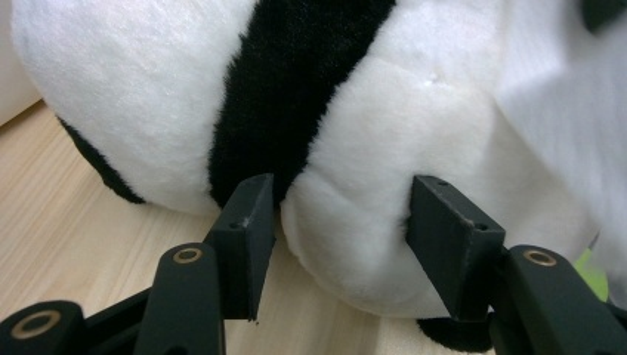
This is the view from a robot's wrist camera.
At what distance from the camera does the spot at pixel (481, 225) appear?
6.6 centimeters
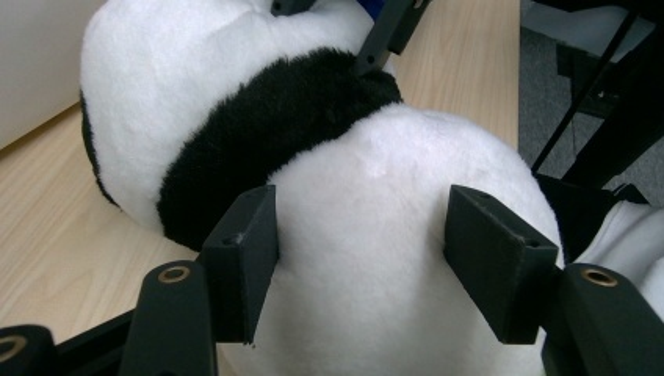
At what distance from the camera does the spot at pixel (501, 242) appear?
7.1 centimeters
